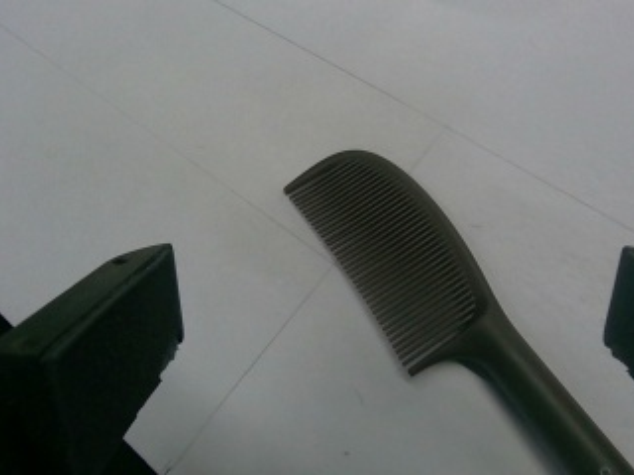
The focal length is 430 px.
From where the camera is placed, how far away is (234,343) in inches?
7.44

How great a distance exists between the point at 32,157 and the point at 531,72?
0.271 m

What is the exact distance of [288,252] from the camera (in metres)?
0.202

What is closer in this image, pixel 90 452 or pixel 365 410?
pixel 90 452

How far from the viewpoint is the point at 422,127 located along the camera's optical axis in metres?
0.218

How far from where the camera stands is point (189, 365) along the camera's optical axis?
0.188 m

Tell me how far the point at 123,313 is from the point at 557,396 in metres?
0.153

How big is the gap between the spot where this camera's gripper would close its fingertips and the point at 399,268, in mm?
79

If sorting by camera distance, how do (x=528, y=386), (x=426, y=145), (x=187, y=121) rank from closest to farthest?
(x=528, y=386) → (x=426, y=145) → (x=187, y=121)

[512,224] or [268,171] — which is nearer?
[512,224]

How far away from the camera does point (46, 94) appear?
0.844 ft

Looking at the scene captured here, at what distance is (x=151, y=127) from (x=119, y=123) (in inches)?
0.74

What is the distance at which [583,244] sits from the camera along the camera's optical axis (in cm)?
18.4

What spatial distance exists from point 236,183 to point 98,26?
149 millimetres

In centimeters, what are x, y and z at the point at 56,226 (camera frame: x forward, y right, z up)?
(22.2, -12.8, 0.5)

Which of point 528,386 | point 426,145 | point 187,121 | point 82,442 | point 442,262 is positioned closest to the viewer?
point 82,442

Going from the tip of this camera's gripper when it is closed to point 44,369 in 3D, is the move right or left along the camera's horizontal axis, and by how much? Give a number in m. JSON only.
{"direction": "left", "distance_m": 0.053}

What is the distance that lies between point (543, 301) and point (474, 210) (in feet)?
0.166

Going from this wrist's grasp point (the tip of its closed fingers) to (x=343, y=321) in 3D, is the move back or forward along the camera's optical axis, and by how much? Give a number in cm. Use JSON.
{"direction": "forward", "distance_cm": 7.5}

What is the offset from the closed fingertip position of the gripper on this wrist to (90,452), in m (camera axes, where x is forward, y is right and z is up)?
(-0.047, -0.051, -0.025)

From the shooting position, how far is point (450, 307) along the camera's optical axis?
17.5 centimetres

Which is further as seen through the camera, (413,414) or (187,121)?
(187,121)

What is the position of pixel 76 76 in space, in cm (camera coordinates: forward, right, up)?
(26.0, -13.9, 9.4)

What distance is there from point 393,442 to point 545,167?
0.476 ft

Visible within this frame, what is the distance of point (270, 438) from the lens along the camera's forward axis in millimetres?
173

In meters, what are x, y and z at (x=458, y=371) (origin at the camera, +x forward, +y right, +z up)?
(0.172, 0.058, -0.055)

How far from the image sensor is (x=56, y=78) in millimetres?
261
